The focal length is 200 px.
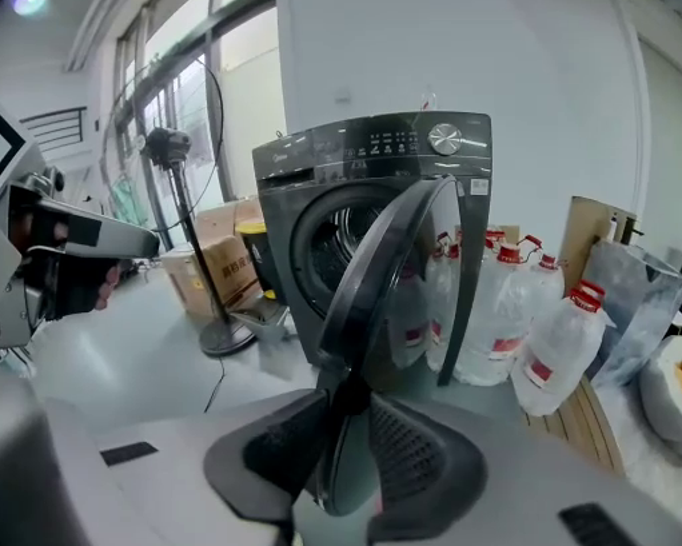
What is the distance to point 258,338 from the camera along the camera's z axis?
1.098 meters

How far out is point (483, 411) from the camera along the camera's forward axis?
54.2 cm

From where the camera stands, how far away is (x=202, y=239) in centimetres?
144.4

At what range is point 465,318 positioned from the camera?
19.93 inches

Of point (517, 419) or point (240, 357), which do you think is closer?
point (517, 419)

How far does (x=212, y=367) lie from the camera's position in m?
0.924

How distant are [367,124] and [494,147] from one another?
96.7 centimetres

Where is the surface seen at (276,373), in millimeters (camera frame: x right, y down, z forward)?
(-310, 474, 876)

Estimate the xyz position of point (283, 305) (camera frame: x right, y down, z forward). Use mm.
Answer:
(-407, 224, 1387)

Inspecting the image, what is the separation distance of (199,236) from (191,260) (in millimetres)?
507

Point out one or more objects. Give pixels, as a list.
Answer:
- door (385, 279)

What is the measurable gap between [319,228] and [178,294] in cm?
149.9

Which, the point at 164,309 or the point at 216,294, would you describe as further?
the point at 164,309

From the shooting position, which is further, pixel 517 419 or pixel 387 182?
pixel 517 419

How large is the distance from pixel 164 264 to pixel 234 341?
88.3 centimetres

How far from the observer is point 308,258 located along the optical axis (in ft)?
2.048

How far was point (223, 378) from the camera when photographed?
2.819 ft

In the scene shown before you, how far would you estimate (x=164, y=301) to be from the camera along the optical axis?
1690 millimetres
